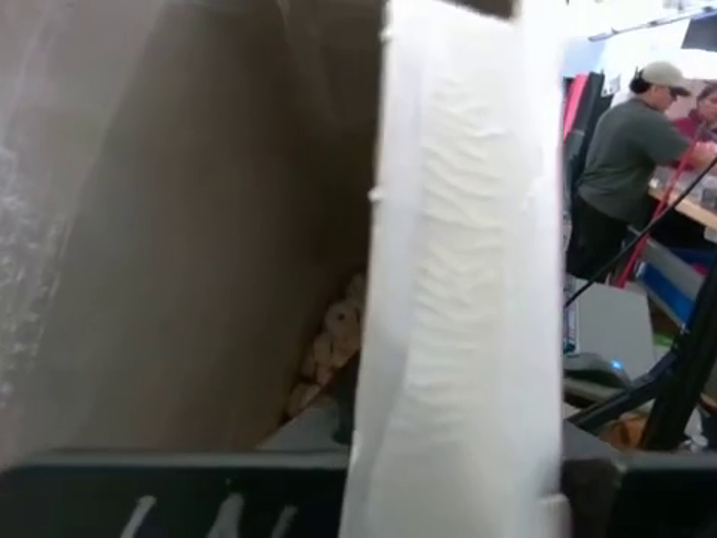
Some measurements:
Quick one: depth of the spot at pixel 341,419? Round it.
7 cm.
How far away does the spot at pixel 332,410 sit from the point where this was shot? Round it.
7 cm.
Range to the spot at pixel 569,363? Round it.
81 cm.
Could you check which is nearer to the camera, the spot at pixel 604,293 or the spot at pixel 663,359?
The spot at pixel 663,359.
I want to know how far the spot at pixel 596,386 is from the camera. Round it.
72 cm.
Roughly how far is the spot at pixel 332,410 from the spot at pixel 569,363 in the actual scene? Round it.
84 cm.
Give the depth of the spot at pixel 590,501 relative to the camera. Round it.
4 cm.
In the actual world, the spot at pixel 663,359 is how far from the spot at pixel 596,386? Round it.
10 cm.
